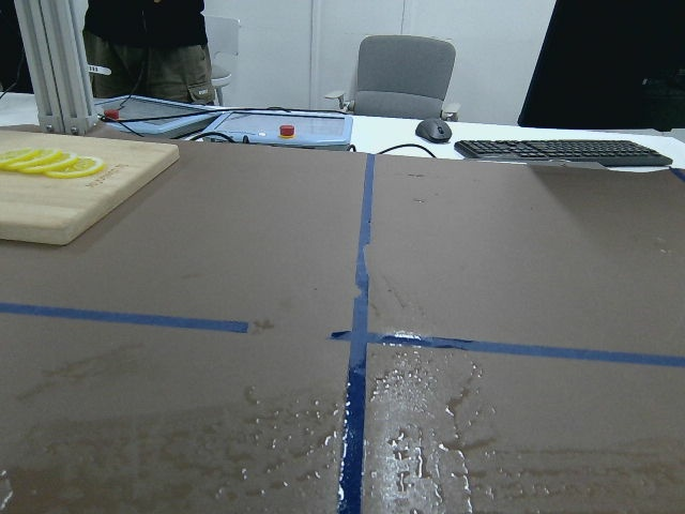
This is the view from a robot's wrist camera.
Give the range difference of the spot at pixel 495,38 relative to the spot at pixel 647,263.
Answer: 190 cm
How far from the camera would you say the spot at pixel 385,390 is?
Answer: 27 cm
For this image, is the camera closer to the spot at pixel 415,255 or not, when compared with the spot at pixel 332,175? (yes/no)
Answer: yes
Is the spot at pixel 644,210 more distant from the camera than 39 cm? (yes/no)
Answer: yes
is the camera less than 97 cm away from the spot at pixel 123,217
(yes/no)
Answer: yes
